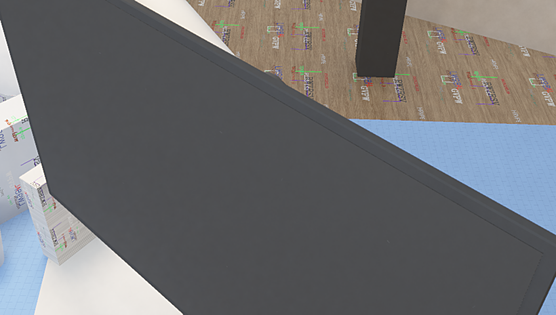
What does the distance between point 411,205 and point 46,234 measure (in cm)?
69.7

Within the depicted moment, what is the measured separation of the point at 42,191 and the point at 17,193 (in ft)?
0.575

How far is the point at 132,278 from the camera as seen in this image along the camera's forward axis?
3.168 feet

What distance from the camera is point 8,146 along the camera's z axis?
98.0cm

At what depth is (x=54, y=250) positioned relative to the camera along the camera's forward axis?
3.145 feet

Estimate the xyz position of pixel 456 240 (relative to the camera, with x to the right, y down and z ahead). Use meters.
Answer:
(0.103, 0.048, 0.377)

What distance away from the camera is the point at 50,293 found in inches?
37.10

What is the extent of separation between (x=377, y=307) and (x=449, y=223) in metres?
0.117

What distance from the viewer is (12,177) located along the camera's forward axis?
1014 millimetres

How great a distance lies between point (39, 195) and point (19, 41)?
0.257 metres

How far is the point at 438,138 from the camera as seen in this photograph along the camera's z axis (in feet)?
4.042

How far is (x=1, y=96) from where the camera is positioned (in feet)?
3.444

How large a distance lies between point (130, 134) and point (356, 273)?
271mm

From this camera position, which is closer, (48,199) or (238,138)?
(238,138)

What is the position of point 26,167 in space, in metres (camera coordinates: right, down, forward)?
(-0.394, 0.015, 1.024)

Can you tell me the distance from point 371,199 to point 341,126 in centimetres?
5.1

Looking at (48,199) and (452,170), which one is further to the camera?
(452,170)

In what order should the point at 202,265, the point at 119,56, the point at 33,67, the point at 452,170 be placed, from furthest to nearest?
the point at 452,170
the point at 33,67
the point at 202,265
the point at 119,56

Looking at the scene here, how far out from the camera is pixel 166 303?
3.062 ft

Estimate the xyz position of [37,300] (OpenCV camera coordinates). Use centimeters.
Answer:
(-34.3, 20.3, 93.3)

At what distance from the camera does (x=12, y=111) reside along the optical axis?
991 millimetres

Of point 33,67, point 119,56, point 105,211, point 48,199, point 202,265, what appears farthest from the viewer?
point 48,199
